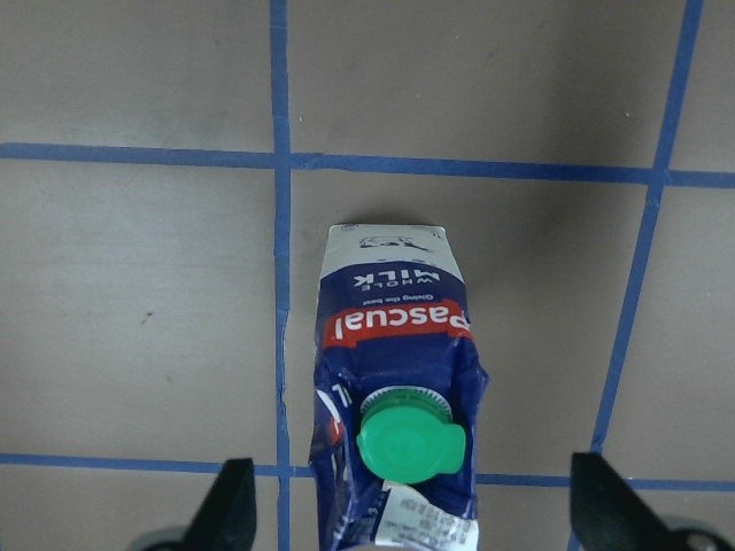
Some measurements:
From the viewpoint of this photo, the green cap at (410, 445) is 17.6 centimeters away.
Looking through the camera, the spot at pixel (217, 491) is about 12.6 centimeters away.
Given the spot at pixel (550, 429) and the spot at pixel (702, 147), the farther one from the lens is the spot at pixel (550, 429).
